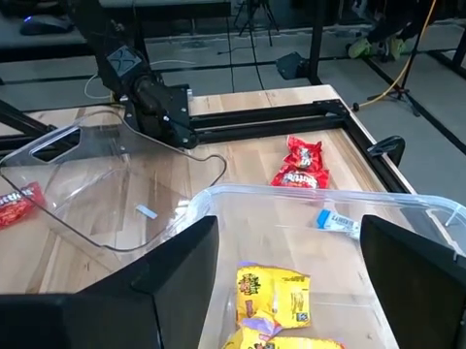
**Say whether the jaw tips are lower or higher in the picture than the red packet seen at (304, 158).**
Lower

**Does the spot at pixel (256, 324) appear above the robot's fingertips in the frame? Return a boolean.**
False

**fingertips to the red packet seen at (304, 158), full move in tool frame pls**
Right: 5.7 cm; down: 10.9 cm; forward: 42.3 cm

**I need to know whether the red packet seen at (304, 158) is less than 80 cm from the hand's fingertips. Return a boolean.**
True

